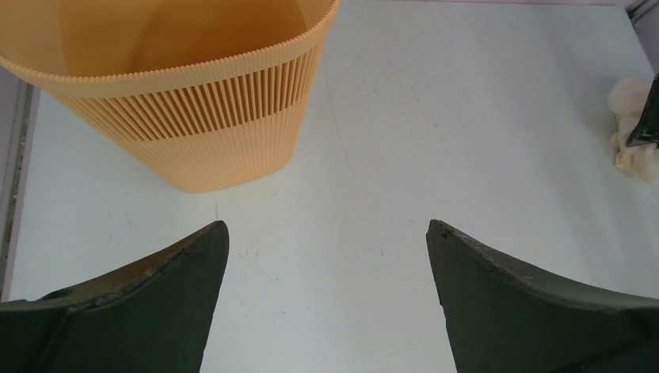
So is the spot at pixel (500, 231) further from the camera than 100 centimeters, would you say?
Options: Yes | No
No
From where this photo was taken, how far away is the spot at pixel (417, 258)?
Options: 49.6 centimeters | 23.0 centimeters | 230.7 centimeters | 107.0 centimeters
49.6 centimeters
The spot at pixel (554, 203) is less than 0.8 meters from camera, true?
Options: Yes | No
Yes
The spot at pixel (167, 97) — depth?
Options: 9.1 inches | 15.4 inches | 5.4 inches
9.1 inches
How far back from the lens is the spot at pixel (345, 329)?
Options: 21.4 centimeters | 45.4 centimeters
45.4 centimeters
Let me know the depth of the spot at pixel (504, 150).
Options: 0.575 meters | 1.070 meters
0.575 meters
